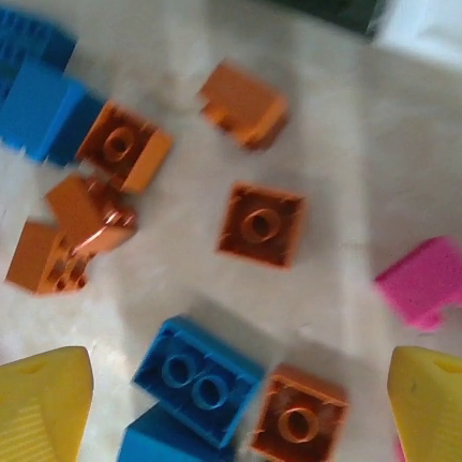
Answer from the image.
> Please estimate how far the legos located at x=261, y=224 lies ahead of the gripper tips along its pointing axis. Use centimetres.
9.1 cm
> Is the blue brick located at x=198, y=376 left or right of the gripper, and by how much? Use centimetres.
1.7 cm to the left
> Which side of the fingers is the legos located at x=261, y=224 on, and how far over? Use centimetres.
1.0 cm to the right
> Question for the scene: gripper goes 16 cm ahead in its facing direction — is the blue brick located at x=198, y=376 still beyond it? Reply YES or NO.
NO
